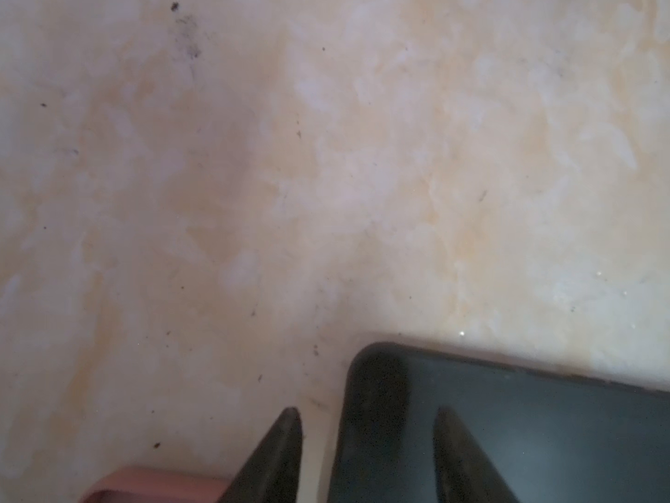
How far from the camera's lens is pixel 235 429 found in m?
0.121

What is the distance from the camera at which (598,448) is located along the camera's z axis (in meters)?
0.103

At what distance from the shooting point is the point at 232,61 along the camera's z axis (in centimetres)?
13.8

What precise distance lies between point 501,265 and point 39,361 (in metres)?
0.181

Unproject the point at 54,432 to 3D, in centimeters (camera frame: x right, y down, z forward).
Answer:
(-10.3, 6.3, 12.9)

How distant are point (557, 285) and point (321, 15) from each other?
143 millimetres

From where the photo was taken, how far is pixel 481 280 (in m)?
0.116

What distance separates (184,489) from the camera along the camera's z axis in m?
0.117

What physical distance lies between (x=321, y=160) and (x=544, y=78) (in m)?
0.098

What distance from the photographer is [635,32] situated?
0.390ft

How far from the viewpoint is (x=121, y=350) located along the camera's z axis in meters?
0.129

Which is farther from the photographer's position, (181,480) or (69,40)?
(69,40)

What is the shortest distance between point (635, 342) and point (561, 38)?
11.9cm

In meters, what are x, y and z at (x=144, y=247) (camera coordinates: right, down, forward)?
(-0.075, -0.002, 0.133)

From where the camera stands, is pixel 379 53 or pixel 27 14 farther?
pixel 27 14

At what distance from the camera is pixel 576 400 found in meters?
0.105

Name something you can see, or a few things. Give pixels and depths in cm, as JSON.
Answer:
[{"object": "black phone case", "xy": [590, 455], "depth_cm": 10.3}, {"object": "pink case", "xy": [147, 498], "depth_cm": 12.1}]
